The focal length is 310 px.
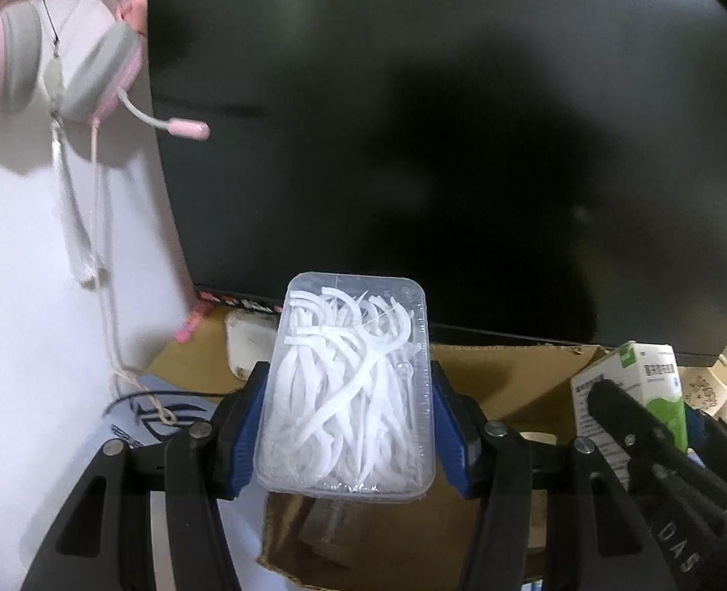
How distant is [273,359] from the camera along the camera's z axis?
10.6 centimetres

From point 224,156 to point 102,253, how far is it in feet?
0.664

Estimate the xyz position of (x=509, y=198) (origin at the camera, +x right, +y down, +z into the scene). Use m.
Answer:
(0.085, -0.055, 0.162)

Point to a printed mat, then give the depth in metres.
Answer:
[130,422], 0.229 metres

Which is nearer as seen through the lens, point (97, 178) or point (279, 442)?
point (279, 442)

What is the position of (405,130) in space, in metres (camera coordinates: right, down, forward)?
(0.023, -0.088, 0.151)

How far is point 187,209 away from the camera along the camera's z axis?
207mm

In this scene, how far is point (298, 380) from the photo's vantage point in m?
0.101

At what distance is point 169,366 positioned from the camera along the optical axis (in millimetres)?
305

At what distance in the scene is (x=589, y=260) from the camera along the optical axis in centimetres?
17.1

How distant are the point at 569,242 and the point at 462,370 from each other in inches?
4.55

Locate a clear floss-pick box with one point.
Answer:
(347, 386)

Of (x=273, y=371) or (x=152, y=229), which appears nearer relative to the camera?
(x=273, y=371)

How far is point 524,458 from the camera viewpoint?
0.063 m

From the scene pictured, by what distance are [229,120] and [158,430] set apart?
0.271 metres

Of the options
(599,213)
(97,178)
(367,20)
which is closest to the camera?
(367,20)

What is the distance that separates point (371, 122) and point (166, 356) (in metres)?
0.335

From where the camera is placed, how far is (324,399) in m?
0.096

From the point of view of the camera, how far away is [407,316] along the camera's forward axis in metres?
0.119
